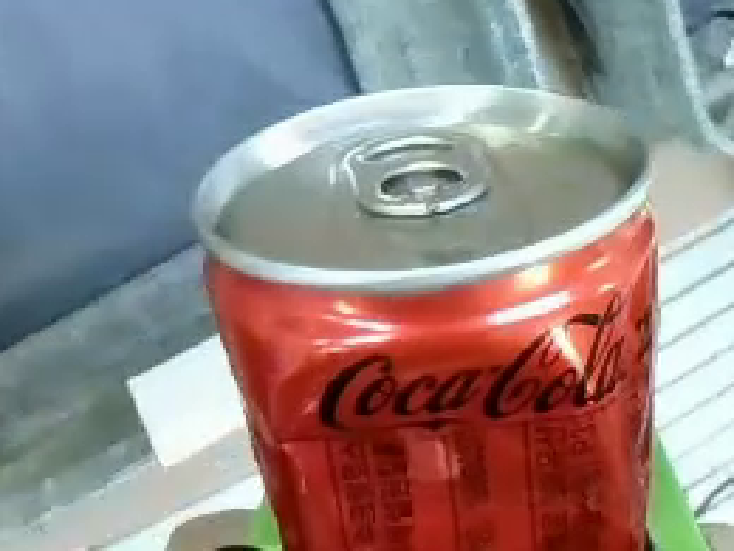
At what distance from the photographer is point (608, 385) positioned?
10.3cm

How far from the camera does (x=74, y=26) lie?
391 millimetres

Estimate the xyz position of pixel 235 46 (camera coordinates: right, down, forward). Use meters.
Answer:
(-0.054, -0.093, 0.411)

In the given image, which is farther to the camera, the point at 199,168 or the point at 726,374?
the point at 726,374

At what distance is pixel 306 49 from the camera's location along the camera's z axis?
1.379 feet

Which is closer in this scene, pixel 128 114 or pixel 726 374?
pixel 128 114

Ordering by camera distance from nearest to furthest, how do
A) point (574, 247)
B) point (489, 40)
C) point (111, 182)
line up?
1. point (574, 247)
2. point (489, 40)
3. point (111, 182)

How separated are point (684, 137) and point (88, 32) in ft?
0.811

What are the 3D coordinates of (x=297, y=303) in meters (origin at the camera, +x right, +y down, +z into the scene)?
(-0.007, 0.003, 0.100)

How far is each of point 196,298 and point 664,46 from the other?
21.6cm

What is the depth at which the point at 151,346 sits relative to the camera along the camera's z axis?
414 mm

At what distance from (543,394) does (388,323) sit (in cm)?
1.8

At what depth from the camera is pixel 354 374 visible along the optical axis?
0.328ft

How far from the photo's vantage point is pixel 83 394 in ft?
1.326

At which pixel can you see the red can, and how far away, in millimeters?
(430, 365), 99 millimeters

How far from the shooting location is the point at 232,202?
0.113 m

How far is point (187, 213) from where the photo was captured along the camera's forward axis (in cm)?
42.4
